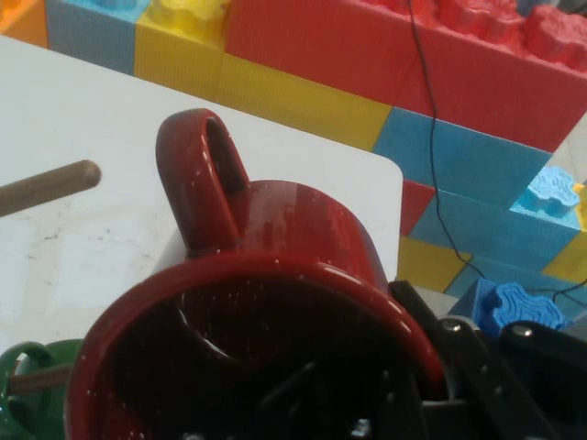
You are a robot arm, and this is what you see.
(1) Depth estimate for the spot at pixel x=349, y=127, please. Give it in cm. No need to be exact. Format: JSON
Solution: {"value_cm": 101}
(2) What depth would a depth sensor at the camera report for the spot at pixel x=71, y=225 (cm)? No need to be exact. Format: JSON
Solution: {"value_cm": 52}
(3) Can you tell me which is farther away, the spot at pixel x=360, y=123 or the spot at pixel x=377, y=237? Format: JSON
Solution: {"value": "spot at pixel x=360, y=123"}
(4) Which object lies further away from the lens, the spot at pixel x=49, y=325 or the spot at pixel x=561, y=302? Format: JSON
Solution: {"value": "spot at pixel x=561, y=302"}
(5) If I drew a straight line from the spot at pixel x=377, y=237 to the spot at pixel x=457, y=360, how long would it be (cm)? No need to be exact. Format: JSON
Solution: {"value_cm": 49}
